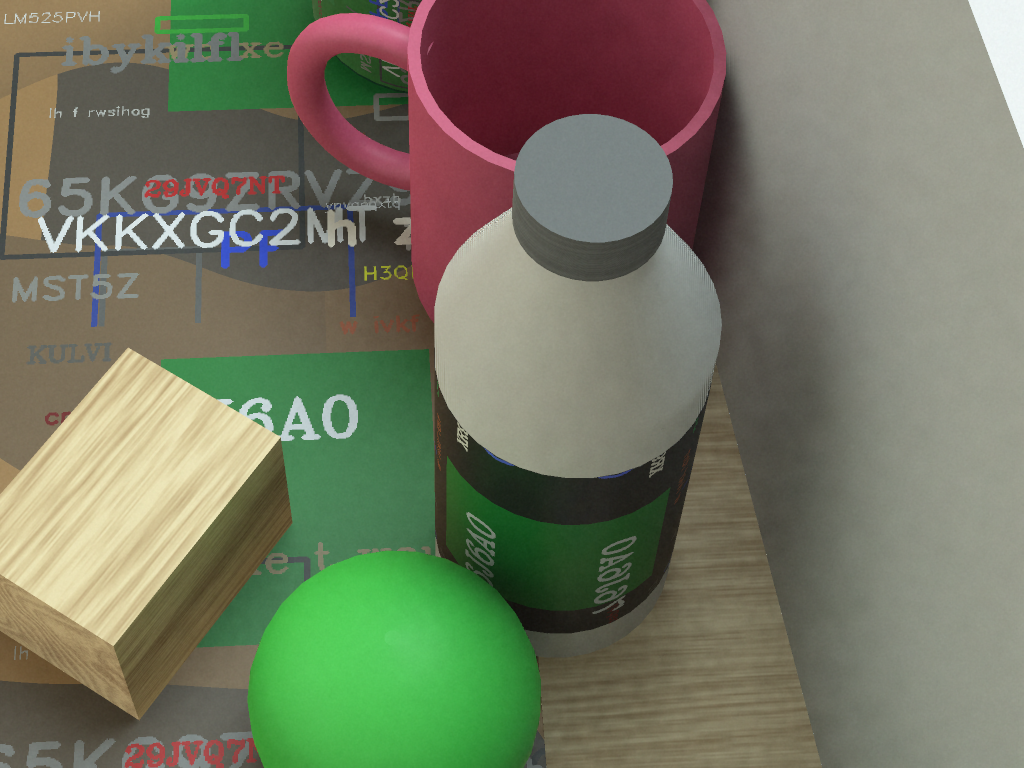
<question>Verify: width of the bottle at (573,386) > 3 cm? Reply YES or NO.</question>
<answer>YES.</answer>
<question>Work out how far the bottle at (573,386) is from the block at (137,530).</question>
<answer>12.4 cm.</answer>
